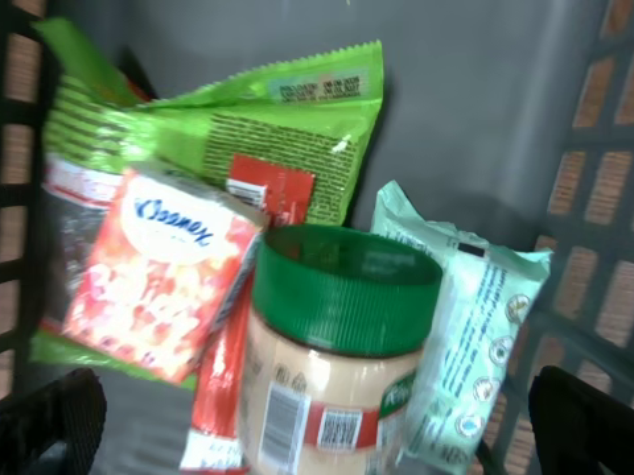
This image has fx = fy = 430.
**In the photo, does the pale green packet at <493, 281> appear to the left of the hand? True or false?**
False.

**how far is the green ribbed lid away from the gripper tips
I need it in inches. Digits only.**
1.5

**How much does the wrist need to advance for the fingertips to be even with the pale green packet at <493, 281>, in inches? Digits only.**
3.0

